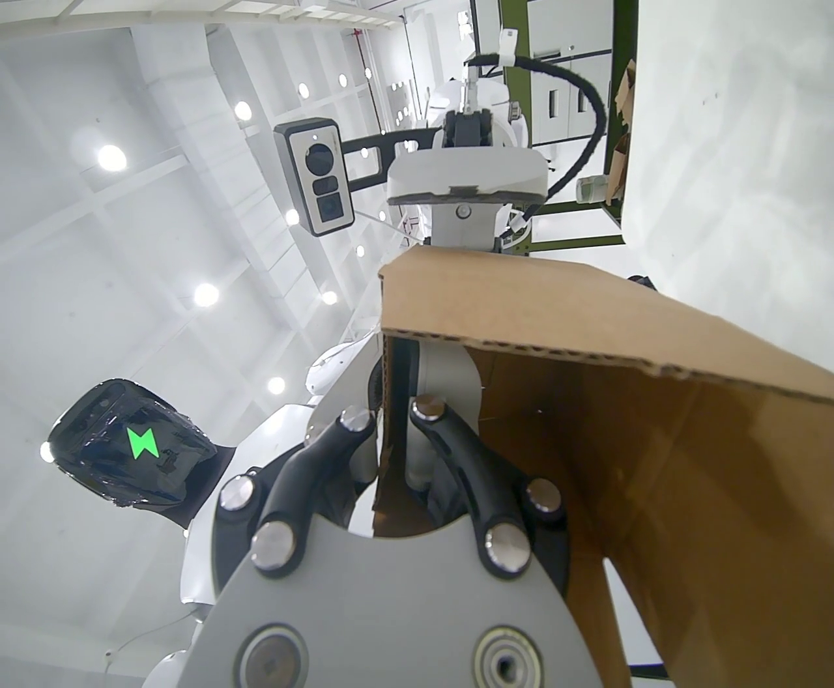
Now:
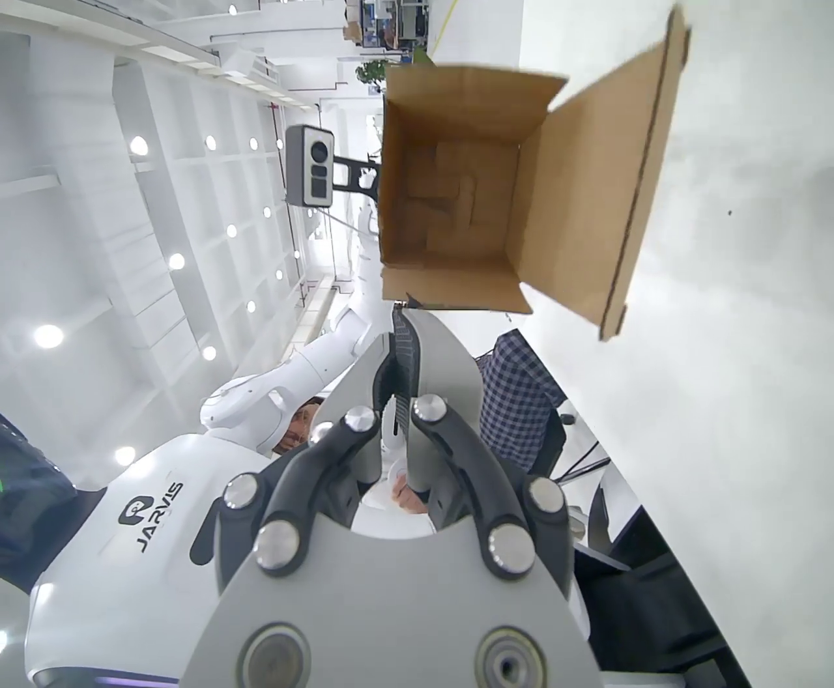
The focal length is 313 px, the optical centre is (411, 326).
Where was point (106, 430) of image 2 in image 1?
[261, 365]
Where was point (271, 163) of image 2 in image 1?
[363, 97]
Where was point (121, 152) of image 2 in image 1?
[230, 120]
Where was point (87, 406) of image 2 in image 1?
[244, 347]
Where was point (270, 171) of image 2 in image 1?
[362, 106]
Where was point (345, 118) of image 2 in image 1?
[434, 23]
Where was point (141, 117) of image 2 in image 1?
[240, 80]
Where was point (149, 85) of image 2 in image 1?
[240, 46]
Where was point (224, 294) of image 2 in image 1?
[336, 242]
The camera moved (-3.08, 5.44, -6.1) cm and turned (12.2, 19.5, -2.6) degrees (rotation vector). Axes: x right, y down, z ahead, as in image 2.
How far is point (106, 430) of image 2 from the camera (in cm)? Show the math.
In image 1: (261, 365)
Lens distortion: too large to triangulate
Depth ≈ 299.6 cm
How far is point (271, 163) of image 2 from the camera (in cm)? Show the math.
In image 1: (363, 97)
Lens distortion: small
With the camera's turn undone = (363, 97) rotated by (-12.2, -19.5, 2.6) degrees = (267, 165)
Disparity in x = 267 - 271 = -4 px, too small to triangulate
Depth ≈ 579.9 cm
